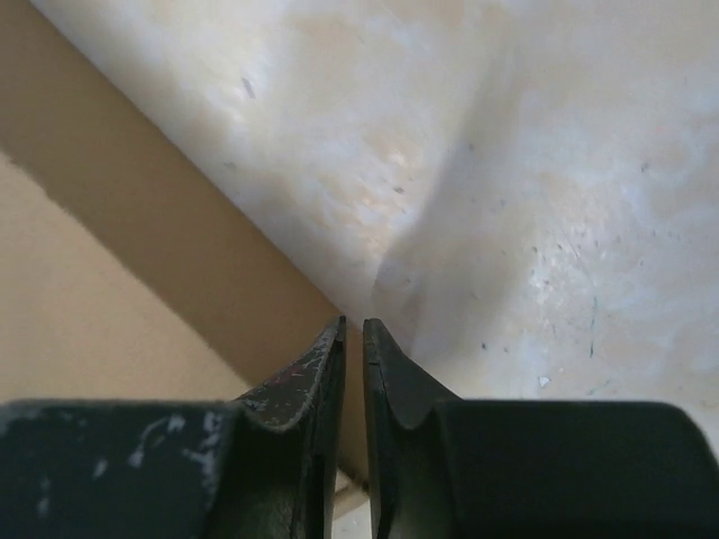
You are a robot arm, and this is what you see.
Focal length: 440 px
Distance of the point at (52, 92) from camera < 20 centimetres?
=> Yep.
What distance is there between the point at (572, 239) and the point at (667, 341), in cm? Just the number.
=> 5.0
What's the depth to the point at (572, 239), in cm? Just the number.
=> 15.0
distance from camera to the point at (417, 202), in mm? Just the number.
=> 160
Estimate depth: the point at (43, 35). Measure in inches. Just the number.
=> 6.5
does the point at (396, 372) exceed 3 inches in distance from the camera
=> Yep.
